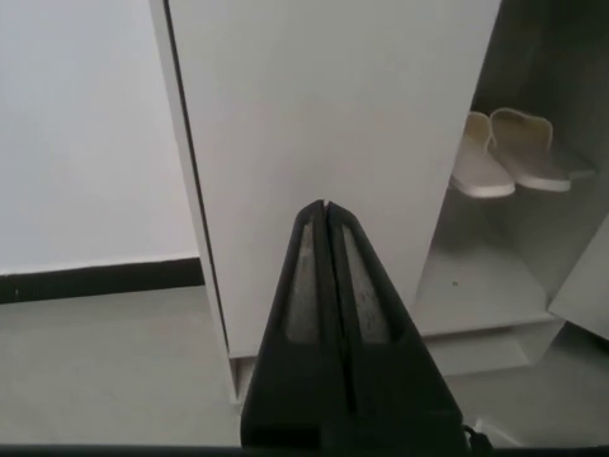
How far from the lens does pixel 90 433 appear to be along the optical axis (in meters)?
0.564

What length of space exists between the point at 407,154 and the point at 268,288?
7.43 inches

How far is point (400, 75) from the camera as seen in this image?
1.006 feet

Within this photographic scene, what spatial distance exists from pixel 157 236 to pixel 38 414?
0.308 meters

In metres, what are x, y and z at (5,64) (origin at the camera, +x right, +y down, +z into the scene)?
(-0.361, -0.199, 0.494)

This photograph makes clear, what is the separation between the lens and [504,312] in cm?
58.1

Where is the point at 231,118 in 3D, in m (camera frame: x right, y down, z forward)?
(-0.052, -0.079, 0.300)

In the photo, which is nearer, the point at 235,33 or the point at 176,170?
the point at 235,33

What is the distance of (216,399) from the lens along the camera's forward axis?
23.95 inches

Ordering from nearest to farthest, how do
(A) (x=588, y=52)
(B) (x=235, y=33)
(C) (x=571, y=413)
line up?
1. (B) (x=235, y=33)
2. (A) (x=588, y=52)
3. (C) (x=571, y=413)

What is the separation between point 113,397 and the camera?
603 mm

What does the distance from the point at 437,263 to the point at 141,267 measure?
0.492 metres

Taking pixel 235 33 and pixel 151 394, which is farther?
pixel 151 394

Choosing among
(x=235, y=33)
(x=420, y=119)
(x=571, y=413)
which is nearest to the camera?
(x=235, y=33)

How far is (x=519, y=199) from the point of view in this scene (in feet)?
2.125

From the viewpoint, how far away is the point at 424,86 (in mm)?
317

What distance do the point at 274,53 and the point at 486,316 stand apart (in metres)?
0.467

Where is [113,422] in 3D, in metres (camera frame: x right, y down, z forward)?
(-0.271, 0.275, 0.578)

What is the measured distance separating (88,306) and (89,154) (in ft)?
0.940

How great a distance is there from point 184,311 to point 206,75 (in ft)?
1.715

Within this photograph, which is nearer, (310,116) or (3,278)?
(310,116)

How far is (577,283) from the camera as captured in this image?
0.524 meters

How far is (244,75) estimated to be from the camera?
28.2 cm
